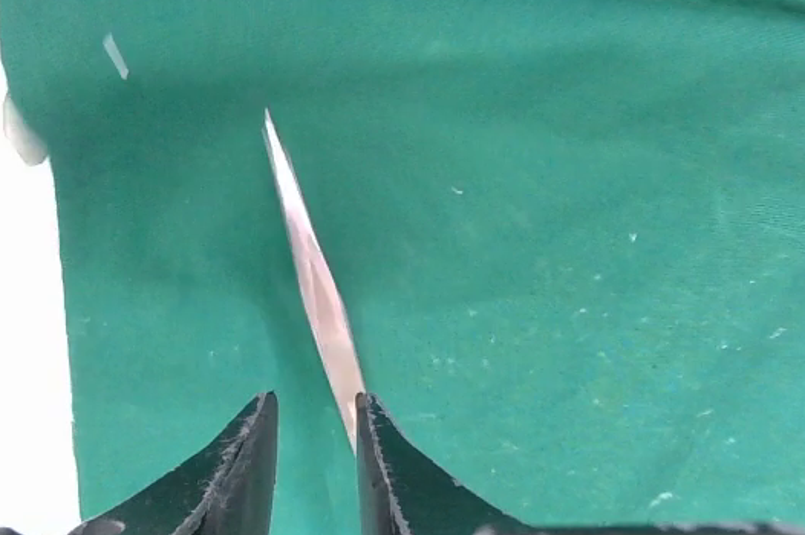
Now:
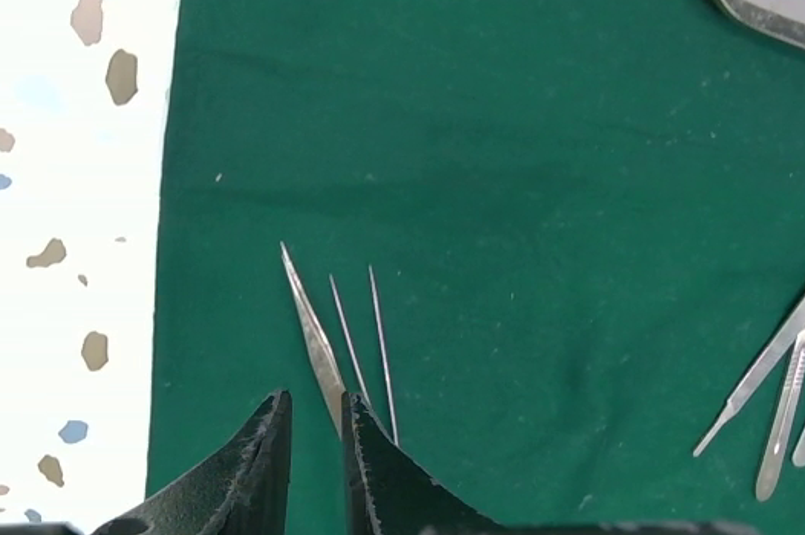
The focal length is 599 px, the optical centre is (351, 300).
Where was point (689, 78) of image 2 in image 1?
out of view
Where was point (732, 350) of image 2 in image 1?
out of view
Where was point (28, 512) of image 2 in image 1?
out of view
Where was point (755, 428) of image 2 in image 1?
out of view
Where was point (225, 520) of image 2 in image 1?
on the gripper
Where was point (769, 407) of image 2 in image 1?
out of view
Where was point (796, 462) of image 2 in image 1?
out of view
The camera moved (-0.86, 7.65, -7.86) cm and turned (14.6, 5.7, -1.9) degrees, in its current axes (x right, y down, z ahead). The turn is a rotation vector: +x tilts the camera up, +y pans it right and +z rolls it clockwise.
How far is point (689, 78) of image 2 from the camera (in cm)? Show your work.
In image 1: out of view, so can't triangulate
Estimated depth ≈ 23.8 cm
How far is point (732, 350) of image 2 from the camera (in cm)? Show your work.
In image 1: out of view, so can't triangulate
Estimated depth ≈ 28.5 cm
